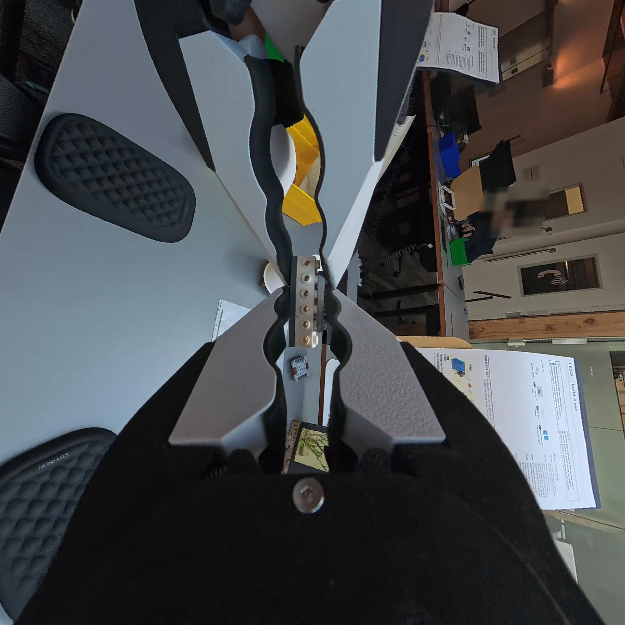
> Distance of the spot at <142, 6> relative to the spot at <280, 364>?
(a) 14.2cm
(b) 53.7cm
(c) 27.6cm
b
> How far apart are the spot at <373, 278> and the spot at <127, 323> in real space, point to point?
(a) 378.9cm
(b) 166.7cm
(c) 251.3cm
c
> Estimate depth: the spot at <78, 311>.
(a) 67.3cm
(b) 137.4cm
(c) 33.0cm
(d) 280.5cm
c
